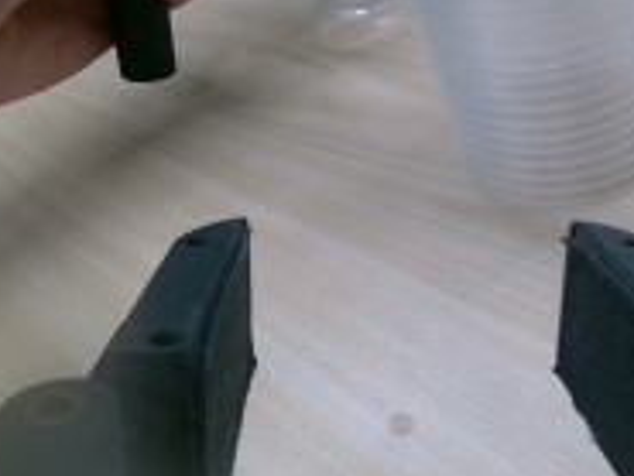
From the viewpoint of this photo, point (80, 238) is 0.29 m away.
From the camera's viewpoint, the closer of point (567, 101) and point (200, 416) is point (200, 416).
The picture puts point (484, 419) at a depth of 0.18 m.
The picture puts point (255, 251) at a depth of 0.25 m.
